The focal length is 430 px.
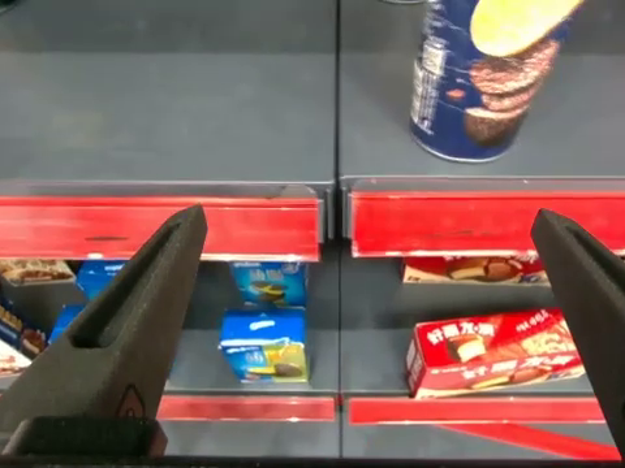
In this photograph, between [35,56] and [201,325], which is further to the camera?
[201,325]

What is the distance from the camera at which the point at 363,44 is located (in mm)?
315

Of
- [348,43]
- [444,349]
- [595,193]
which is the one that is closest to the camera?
[595,193]

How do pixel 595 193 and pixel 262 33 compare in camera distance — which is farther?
pixel 262 33

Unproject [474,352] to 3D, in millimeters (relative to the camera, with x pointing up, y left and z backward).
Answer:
(-133, -181, -466)

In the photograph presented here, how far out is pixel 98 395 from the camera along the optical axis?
0.227ft

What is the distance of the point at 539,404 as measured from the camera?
1.755 ft

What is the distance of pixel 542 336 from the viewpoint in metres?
0.47

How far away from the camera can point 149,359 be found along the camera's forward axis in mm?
88

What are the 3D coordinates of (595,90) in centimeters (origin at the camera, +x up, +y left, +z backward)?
(9.6, -18.9, -27.1)

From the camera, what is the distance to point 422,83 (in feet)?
0.73

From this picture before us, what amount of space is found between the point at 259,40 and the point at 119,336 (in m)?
0.30

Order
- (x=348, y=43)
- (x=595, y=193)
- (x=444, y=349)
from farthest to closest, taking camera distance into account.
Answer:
(x=444, y=349) → (x=348, y=43) → (x=595, y=193)

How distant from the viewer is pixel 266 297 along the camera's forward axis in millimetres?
584

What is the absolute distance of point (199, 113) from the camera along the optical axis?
0.28 meters

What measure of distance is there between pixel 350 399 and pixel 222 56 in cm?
43.4

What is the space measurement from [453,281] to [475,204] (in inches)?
16.61

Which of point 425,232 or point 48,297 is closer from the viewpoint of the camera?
point 425,232

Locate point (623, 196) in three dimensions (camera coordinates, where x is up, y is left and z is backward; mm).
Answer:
(20, -170, -222)

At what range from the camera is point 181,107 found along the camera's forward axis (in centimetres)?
28.7

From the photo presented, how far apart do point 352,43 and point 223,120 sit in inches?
4.66

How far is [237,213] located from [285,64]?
13.1 centimetres

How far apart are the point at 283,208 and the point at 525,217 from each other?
0.444ft
